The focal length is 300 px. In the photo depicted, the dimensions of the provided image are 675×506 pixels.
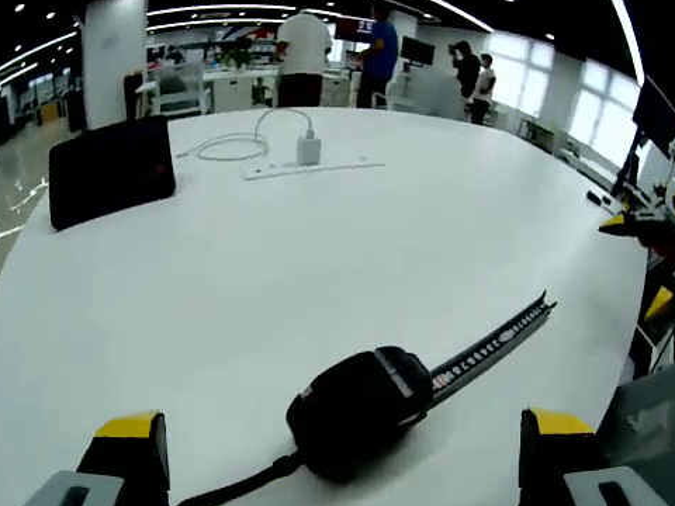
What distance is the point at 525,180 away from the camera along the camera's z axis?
75.3 cm

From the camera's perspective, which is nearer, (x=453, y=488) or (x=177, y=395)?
(x=453, y=488)

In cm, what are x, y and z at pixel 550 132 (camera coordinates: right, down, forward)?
(349.5, -209.2, 377.3)

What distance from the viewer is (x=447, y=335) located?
26.5 cm

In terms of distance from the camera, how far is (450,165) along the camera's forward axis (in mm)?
697

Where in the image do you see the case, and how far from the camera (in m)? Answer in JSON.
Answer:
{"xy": [362, 406], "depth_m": 0.125}

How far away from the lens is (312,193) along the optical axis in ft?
1.51

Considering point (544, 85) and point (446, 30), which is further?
point (446, 30)

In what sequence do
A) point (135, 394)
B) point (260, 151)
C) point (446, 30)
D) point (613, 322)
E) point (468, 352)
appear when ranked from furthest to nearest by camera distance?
point (446, 30)
point (260, 151)
point (613, 322)
point (468, 352)
point (135, 394)

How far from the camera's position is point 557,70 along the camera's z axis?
361.1 cm

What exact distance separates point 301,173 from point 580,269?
532 mm

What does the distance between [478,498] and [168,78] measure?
3195mm

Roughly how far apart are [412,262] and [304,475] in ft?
0.86

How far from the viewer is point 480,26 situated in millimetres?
4323

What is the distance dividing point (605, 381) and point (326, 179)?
0.52 metres

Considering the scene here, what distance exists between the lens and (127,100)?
3419 millimetres

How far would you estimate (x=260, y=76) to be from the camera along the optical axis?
8.678 ft

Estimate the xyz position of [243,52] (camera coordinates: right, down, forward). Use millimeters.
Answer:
(-1161, -2416, 2893)
